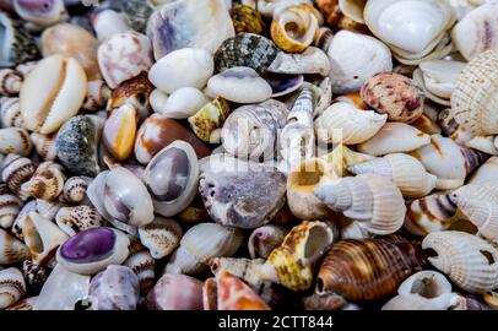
Q1. Which of the seashell at (368, 267) and point (453, 136) is the camera farther from?
A1. Point (453, 136)

Q2. Give me the range from the camera to the white shell at (469, 261). I need it in centimetres.
A2. About 19.1 cm

Q3. what depth is point (456, 178) at
I need it in centimetres.
A3. About 21.3 cm

